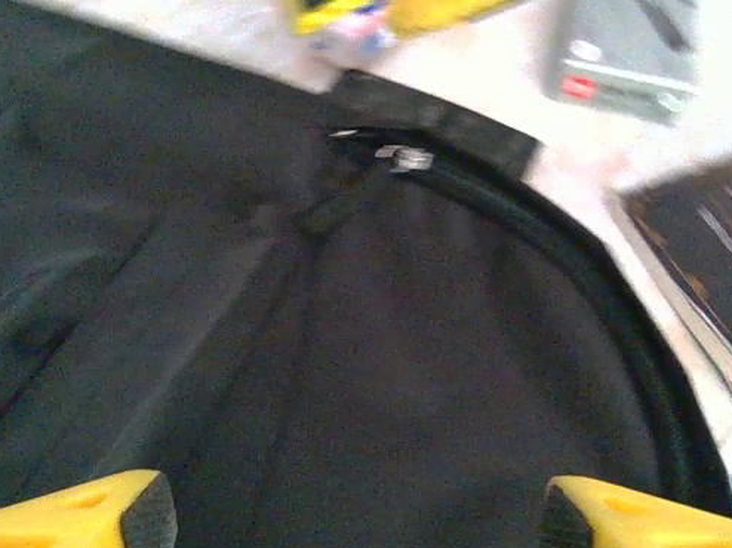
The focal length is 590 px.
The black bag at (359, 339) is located 144 millimeters from the end effector's fingertips.
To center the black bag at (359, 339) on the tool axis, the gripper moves 1 millimeter to the right and 51 millimeters down.
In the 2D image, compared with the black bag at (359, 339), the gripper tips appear lower.
